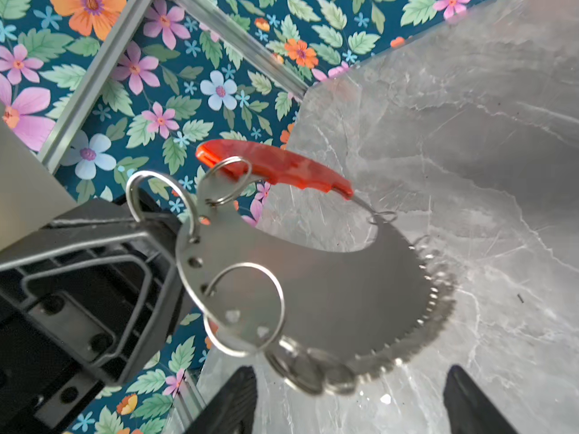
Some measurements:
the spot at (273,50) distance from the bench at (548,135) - 0.665 m
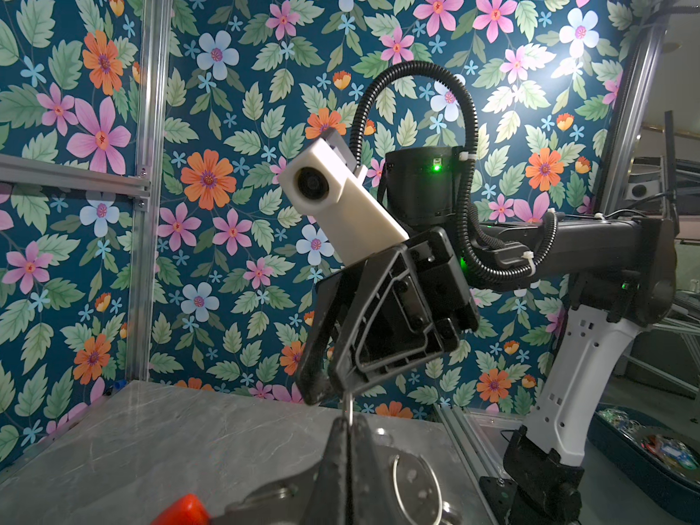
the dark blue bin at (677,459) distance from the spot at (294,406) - 0.799 m
